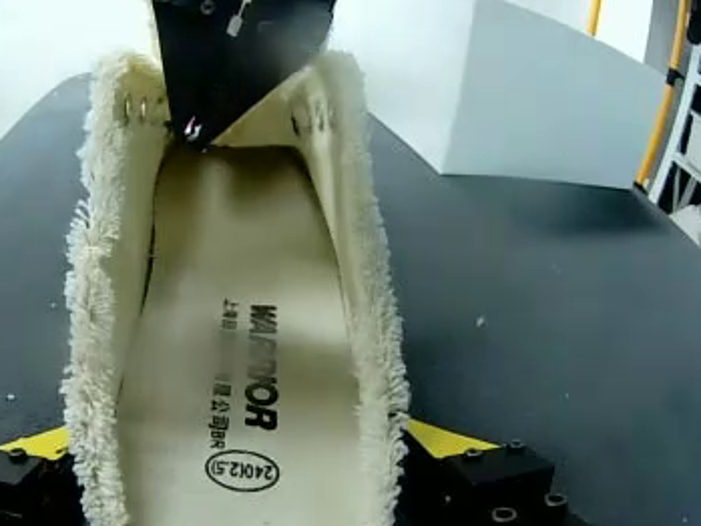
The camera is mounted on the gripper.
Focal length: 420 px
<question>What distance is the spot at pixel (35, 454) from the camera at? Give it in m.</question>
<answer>Along the camera's viewing axis, the spot at pixel (35, 454) is 0.061 m out.</answer>
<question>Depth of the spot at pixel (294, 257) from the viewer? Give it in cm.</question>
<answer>Relative to the camera, the spot at pixel (294, 257) sits at a depth of 15.7 cm.</answer>
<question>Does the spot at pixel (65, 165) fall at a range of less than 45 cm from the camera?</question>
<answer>Yes</answer>
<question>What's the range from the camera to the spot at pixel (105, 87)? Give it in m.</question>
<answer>The camera sees the spot at pixel (105, 87) at a depth of 0.092 m.</answer>
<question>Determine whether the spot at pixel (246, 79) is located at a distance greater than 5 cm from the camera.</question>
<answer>Yes</answer>
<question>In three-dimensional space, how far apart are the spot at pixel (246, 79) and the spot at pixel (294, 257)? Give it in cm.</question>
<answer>The actual distance between the spot at pixel (246, 79) and the spot at pixel (294, 257) is close to 7.4 cm.</answer>
